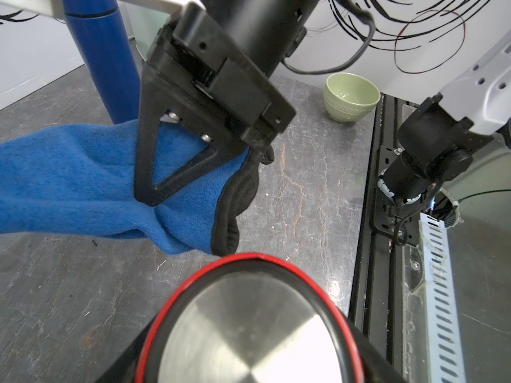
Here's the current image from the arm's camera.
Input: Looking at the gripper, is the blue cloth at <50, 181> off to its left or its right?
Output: Left.
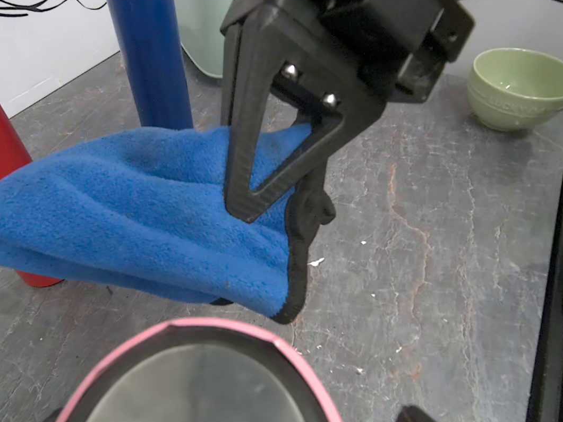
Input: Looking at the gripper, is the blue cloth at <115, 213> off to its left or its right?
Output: Left.
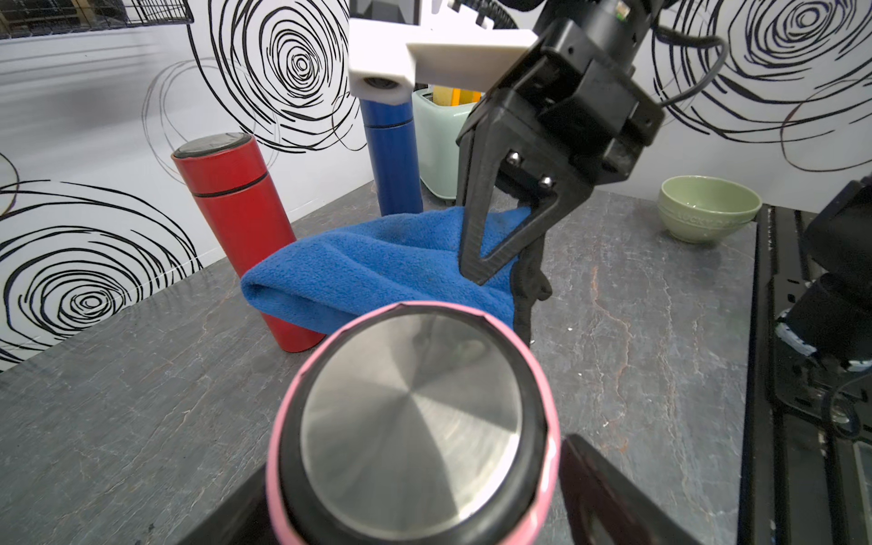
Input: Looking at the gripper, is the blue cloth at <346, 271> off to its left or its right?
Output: Left.
